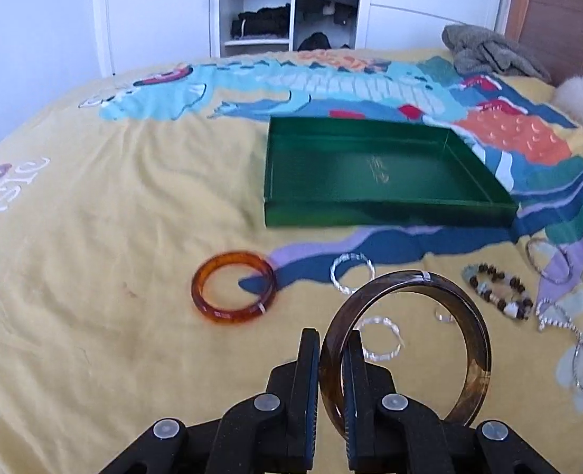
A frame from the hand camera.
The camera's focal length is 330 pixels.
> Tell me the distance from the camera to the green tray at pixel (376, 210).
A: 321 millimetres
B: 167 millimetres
A
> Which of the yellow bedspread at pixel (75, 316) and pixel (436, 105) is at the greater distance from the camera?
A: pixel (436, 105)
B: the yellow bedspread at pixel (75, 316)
A
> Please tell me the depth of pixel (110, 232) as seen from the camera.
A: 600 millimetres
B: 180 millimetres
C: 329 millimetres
C
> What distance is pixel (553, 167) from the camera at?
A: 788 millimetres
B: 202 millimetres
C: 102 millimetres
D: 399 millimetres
D
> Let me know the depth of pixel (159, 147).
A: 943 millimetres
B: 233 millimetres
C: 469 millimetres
C
